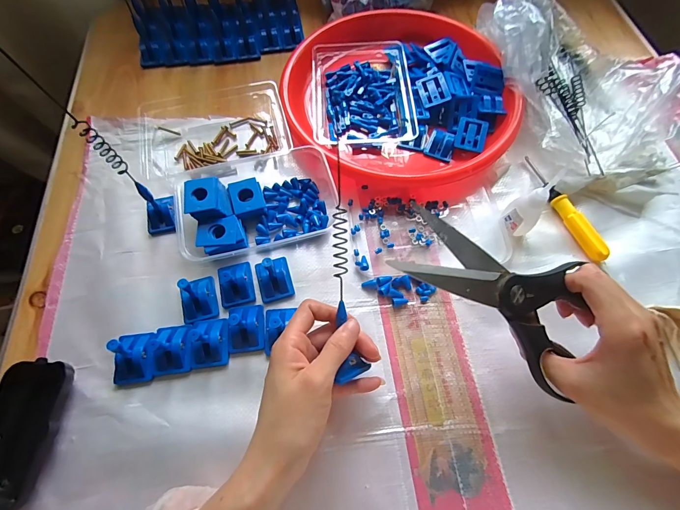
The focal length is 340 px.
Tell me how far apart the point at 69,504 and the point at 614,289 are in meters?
0.464

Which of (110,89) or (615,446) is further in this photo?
(110,89)

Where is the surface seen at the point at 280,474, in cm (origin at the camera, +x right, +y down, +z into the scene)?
(-3.9, 14.3, 22.2)

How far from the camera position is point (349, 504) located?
0.273m

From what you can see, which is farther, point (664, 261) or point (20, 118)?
point (20, 118)

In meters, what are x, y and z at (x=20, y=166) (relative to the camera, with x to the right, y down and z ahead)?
(-0.652, -0.180, 0.697)

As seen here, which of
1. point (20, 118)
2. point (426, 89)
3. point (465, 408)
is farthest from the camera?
point (20, 118)

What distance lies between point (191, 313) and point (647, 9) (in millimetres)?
1359

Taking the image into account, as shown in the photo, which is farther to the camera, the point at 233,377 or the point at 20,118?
the point at 20,118

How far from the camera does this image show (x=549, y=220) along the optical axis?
39.3 cm

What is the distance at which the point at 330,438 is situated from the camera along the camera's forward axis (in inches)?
11.40

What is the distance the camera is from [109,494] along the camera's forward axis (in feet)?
0.919

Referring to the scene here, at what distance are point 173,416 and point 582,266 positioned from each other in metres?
0.374

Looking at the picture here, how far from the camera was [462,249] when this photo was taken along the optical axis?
250 millimetres

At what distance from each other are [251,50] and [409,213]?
1.171ft

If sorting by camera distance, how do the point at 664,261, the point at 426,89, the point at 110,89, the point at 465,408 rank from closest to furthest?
the point at 465,408, the point at 664,261, the point at 426,89, the point at 110,89

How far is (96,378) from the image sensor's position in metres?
0.319

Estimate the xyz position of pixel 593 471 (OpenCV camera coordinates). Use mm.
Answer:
(216, 185, 291)

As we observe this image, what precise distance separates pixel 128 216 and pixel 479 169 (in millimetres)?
403

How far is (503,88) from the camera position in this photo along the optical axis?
0.443m

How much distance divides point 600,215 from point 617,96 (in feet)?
0.487

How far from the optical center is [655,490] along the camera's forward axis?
0.281m

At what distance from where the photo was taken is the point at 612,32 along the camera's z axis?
21.17 inches
